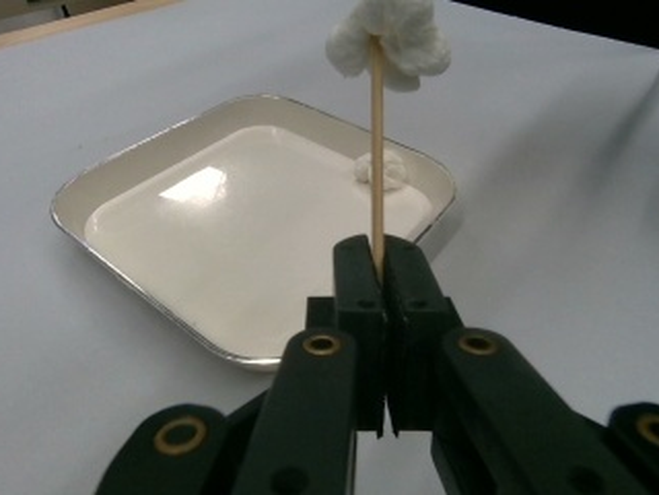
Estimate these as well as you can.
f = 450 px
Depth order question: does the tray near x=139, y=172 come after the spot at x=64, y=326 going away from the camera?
Yes.

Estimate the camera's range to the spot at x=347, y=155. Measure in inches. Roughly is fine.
Looks like 10 inches.

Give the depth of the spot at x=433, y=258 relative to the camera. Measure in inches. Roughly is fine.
That's 8 inches.

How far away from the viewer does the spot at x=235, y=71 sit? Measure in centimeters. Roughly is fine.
I'd estimate 34 centimeters.

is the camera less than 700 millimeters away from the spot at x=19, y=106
Yes.

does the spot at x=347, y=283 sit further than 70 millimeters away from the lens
Yes.

